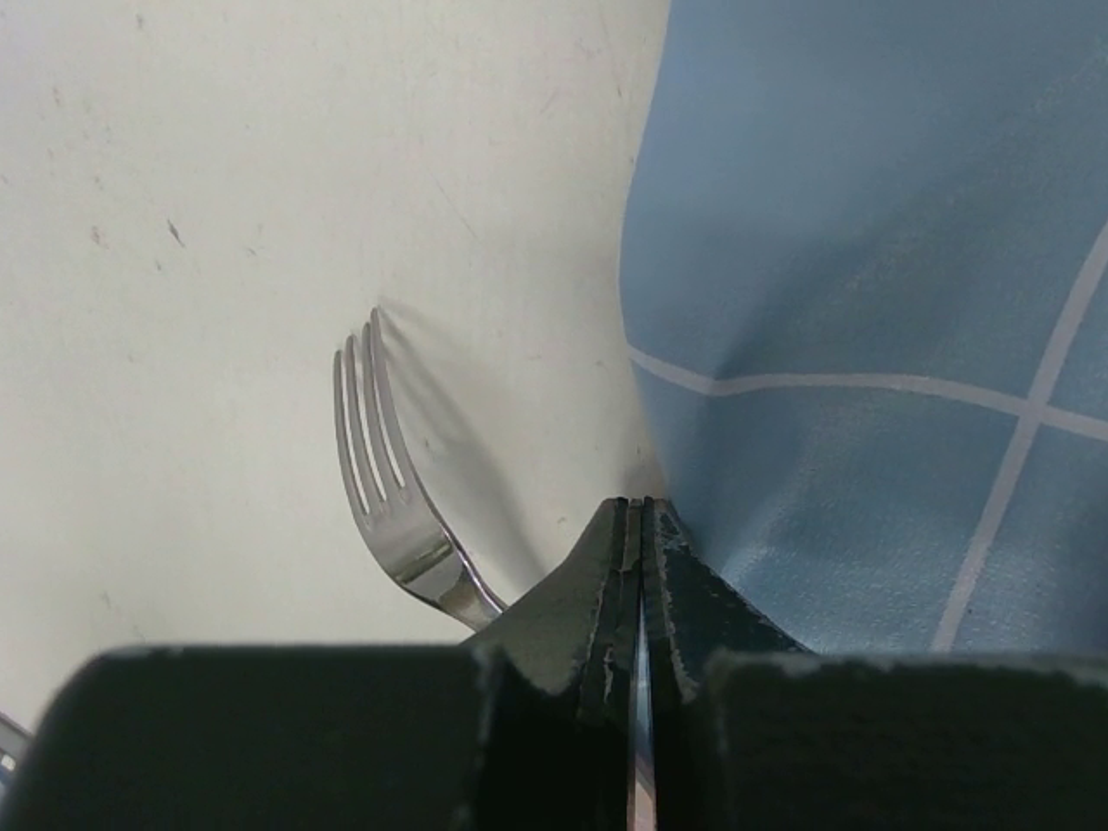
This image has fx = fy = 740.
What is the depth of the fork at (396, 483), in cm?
18.2
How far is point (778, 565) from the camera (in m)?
0.14
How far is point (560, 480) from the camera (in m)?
0.17
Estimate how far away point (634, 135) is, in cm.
13.4
